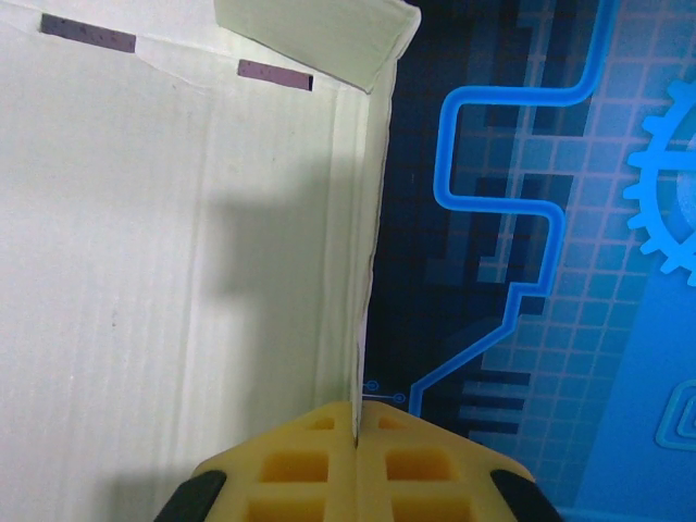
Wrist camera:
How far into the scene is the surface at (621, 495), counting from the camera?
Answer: 61.6 centimetres
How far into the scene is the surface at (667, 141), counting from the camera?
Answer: 43.1 centimetres
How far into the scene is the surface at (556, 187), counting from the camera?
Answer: 46.5 centimetres
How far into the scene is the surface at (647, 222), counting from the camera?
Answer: 46.6 centimetres
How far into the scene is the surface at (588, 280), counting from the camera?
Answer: 50.1 centimetres
